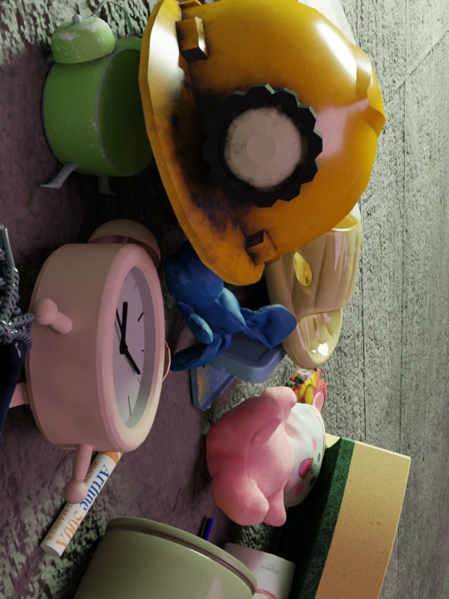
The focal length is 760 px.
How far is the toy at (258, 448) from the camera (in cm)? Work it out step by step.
Endpoints: (271, 386), (271, 526)
Actual size ≈ 14.7 cm
Size in pixels = 526 - 386 = 140 px
Distance from the camera = focal length * actual size / size in pixels = 760 * 14.7 / 140 = 79.8 cm
